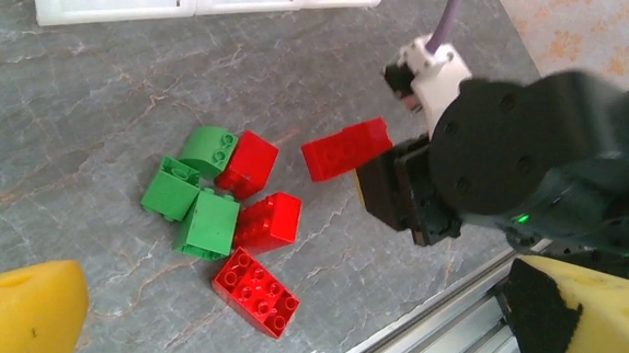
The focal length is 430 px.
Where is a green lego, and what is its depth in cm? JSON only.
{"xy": [207, 229], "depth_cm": 29.6}
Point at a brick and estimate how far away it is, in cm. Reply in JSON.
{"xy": [248, 169], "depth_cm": 33.0}
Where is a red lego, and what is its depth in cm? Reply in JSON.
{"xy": [243, 283], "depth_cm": 30.7}
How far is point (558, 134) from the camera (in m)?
0.153
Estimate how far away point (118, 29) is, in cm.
35.7
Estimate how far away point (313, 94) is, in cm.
43.8
